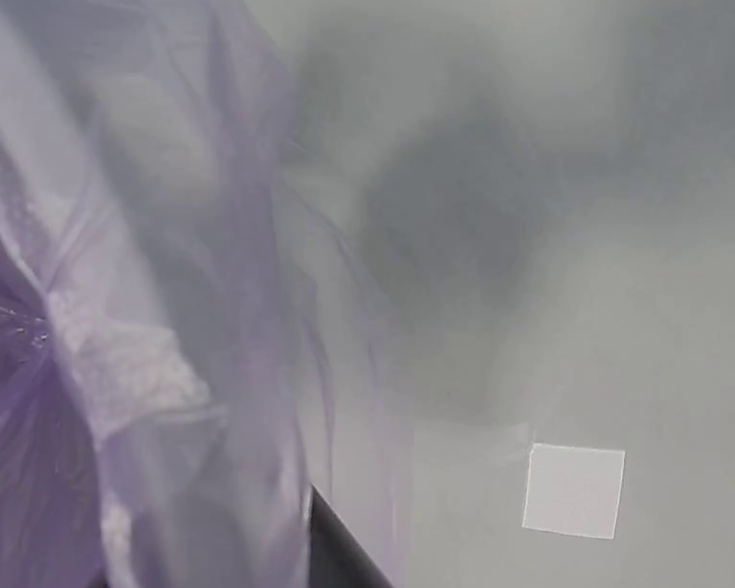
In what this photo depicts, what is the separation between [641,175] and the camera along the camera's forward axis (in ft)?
0.965

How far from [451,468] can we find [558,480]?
0.072 metres

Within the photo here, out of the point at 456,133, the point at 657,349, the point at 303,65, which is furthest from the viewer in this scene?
the point at 303,65

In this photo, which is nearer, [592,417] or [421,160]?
[592,417]

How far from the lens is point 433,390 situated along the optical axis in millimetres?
352

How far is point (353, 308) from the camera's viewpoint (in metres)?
0.374

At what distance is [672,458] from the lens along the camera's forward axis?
0.936 ft

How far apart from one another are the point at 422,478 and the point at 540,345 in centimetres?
12.3

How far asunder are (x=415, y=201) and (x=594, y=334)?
15.0 cm

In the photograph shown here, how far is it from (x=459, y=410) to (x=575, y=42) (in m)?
0.259

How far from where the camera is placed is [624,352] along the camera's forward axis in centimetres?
29.9

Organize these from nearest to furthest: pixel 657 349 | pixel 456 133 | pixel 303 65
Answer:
pixel 657 349, pixel 456 133, pixel 303 65

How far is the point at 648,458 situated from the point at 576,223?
0.495ft

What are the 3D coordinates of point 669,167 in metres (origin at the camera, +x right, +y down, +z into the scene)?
(0.190, -0.071, 0.286)

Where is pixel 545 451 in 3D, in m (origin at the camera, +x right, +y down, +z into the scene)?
(0.117, 0.102, 0.319)

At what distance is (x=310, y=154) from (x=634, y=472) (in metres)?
0.327

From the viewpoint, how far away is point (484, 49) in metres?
0.334

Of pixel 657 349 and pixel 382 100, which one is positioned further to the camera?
pixel 382 100

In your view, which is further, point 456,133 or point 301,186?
point 301,186

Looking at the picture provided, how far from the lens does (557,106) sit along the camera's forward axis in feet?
1.033

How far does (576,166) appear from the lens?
311 mm

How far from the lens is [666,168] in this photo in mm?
288

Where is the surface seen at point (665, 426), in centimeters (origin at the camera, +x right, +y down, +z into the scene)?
(18.3, 8.2, 28.8)
